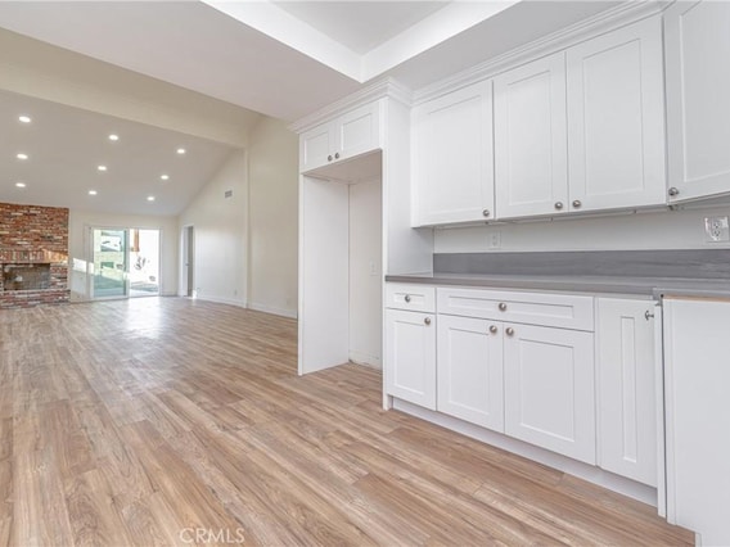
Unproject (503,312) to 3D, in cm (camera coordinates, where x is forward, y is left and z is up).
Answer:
(179, -76, -21)

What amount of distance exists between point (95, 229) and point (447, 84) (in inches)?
421

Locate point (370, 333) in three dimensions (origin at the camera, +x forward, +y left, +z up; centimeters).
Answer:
(336, -6, -61)

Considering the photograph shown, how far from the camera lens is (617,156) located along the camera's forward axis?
1.72 meters

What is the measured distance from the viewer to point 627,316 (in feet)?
4.64

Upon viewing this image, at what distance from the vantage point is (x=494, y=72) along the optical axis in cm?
214

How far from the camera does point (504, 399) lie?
1.78m

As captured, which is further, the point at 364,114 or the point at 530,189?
the point at 364,114

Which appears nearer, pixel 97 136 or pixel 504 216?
pixel 504 216

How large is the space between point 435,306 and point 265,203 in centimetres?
569

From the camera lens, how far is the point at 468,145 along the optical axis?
2.27 m

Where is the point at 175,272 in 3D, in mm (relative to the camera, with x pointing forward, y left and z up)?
(10725, 6152, 23)

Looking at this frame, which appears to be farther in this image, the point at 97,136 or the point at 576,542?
the point at 97,136

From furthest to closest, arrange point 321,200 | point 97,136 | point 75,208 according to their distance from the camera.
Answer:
point 75,208, point 97,136, point 321,200

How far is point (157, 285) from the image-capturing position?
34.9 feet

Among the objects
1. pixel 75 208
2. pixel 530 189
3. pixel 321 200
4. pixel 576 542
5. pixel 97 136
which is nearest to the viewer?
pixel 576 542

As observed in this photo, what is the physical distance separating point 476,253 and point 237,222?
677cm

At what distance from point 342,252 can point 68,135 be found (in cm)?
644

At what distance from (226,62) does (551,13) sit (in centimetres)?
195

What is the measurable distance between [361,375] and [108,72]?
608 centimetres

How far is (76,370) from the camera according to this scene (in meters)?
3.26

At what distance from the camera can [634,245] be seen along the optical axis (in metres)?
1.84

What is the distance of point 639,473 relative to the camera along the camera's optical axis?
54.3 inches
